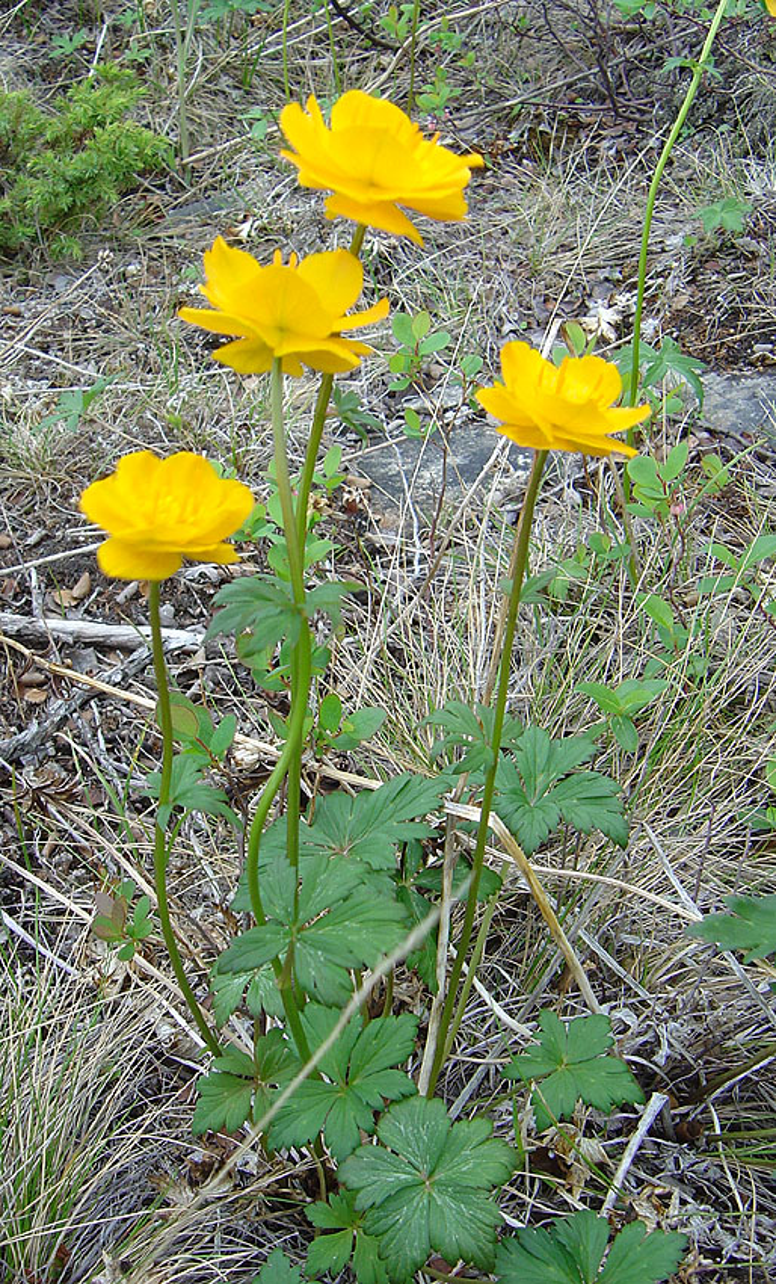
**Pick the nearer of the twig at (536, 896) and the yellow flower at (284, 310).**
the yellow flower

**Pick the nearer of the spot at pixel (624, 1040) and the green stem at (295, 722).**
the green stem at (295, 722)

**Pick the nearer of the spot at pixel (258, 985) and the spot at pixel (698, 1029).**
the spot at pixel (258, 985)

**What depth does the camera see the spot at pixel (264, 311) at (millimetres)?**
312 mm

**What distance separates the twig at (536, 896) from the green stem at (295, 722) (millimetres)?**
137 mm

